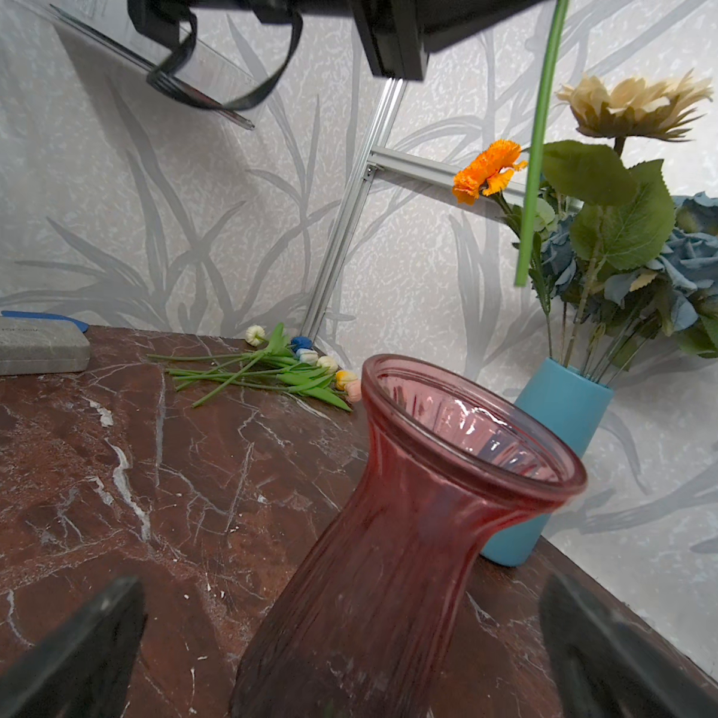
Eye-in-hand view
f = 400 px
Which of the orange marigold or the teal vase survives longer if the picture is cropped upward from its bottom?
the orange marigold
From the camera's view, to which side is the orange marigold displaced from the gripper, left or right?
right
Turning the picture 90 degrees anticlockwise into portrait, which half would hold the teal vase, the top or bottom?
top
